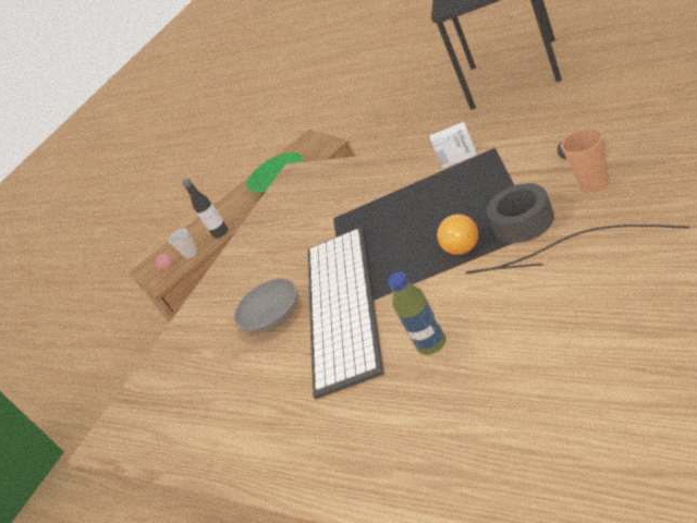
**Question:** Camera-to-bowl at (x=266, y=306) range?
[a] 5.23 m
[b] 2.90 m
[c] 1.60 m
**Answer:** c

**Question:** Camera distance of the keyboard at (x=342, y=315)?
[a] 1.45 m
[b] 2.14 m
**Answer:** a

**Question:** What's the z-distance of the spot at pixel (x=362, y=318) from the camera?
[a] 0.87 m
[b] 2.34 m
[c] 1.43 m
**Answer:** c

**Question:** So how far away from us is the spot at pixel (x=366, y=271) in this picture?
[a] 1.53 m
[b] 0.75 m
**Answer:** a

**Question:** Which sits in front relative to the camera, the spot at pixel (x=363, y=238) or the spot at pixel (x=586, y=153)?
[a] the spot at pixel (x=586, y=153)
[b] the spot at pixel (x=363, y=238)
**Answer:** a

